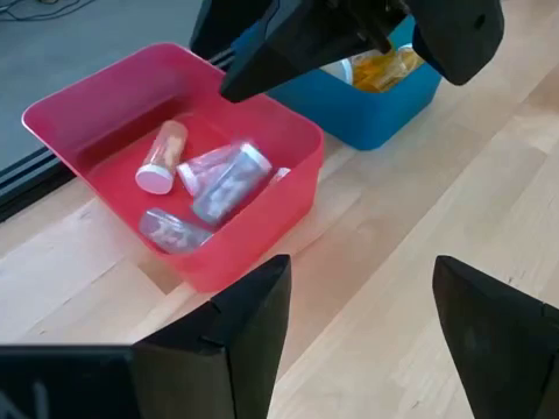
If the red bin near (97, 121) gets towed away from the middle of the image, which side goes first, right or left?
Left.
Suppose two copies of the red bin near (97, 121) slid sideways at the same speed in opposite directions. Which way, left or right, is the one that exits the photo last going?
Right.
